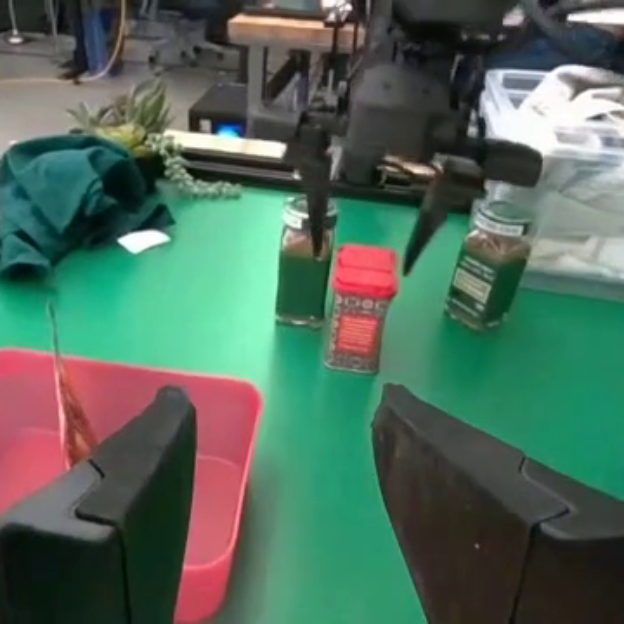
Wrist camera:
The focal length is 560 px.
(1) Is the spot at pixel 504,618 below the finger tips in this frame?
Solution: Yes
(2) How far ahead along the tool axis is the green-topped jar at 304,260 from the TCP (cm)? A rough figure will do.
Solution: 37 centimeters
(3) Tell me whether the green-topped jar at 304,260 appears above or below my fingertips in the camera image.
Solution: Above
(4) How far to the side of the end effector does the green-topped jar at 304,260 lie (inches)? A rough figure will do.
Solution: Right 2 inches
